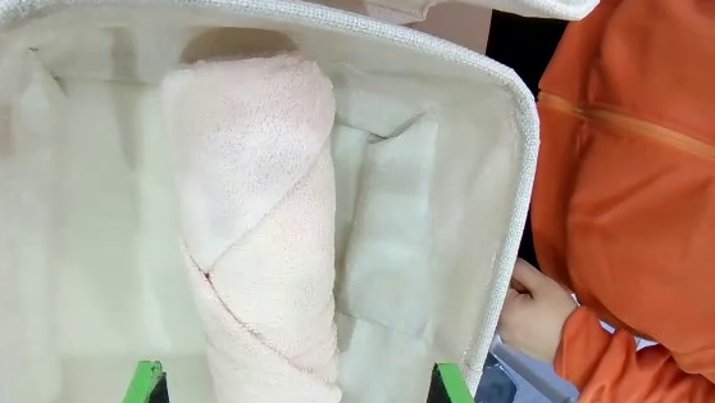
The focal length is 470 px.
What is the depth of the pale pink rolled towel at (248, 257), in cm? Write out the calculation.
Physical size: about 6.9 cm
Edge pixels: (186, 263), (334, 249)
Size in the image = sqrt((334 - 186)^2 + (263 - 249)^2) = 149 px
Depth = focal length * physical size / size in the image = 470 * 6.9 / 149 = 21.8 cm
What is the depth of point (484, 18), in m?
0.286
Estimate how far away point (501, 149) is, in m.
0.193
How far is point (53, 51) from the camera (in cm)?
15.0
